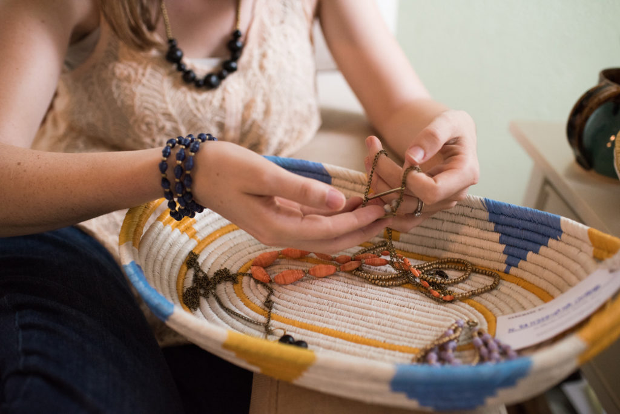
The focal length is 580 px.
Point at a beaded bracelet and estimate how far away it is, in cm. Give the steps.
Pixel: (181, 175)
Endpoints: (177, 221), (187, 135)
Size in the image = sqrt((187 - 177)^2 + (221 - 135)^2) = 87 px
True size: about 7.5 cm
Depth = focal length * true size / size in the image = 580 * 7.5 / 87 = 50.0 cm
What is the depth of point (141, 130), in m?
0.686
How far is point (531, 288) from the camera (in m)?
0.537
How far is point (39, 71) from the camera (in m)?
0.616
